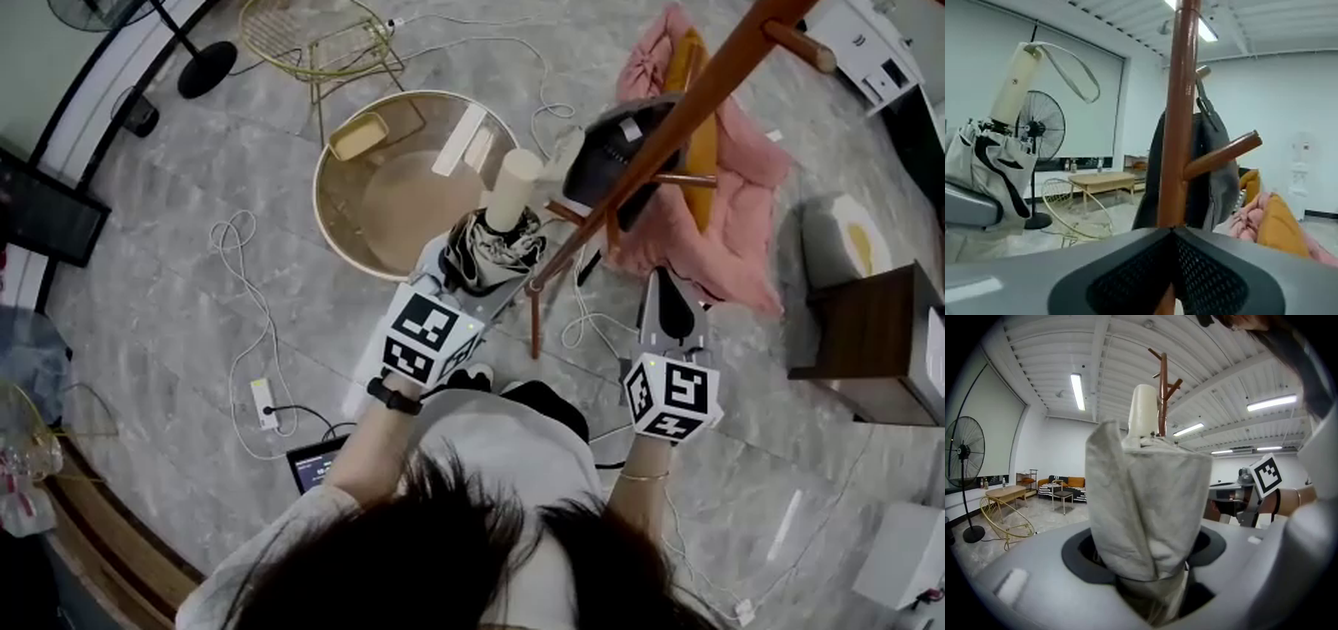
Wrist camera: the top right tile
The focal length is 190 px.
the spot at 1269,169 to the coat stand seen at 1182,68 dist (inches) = 122.1
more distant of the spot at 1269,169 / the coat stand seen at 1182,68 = spot at 1269,169
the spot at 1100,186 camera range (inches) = 92.2
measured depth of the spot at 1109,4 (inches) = 87.4
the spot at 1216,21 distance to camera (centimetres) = 220.3
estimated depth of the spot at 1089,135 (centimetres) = 320.3
